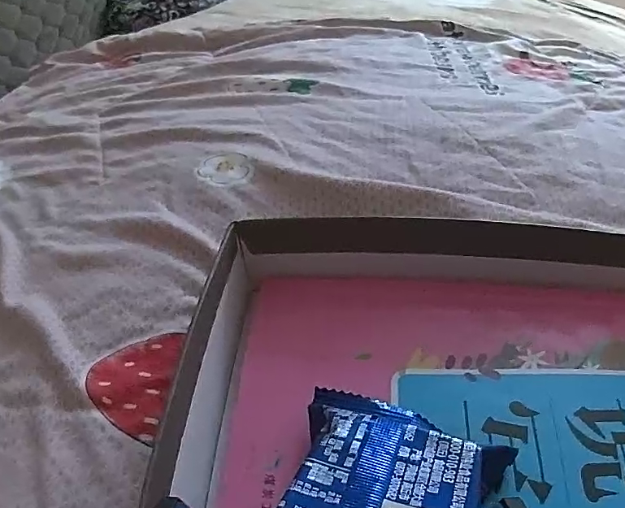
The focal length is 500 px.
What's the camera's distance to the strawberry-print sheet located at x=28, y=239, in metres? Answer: 0.274 metres.
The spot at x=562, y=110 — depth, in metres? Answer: 0.359 metres.
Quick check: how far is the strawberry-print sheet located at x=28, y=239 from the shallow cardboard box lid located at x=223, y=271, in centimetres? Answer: 16.1 centimetres.
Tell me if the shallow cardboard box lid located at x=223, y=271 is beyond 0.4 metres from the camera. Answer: No.
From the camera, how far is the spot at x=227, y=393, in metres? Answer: 0.175 metres.
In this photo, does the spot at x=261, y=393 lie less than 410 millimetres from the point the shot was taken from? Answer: Yes.
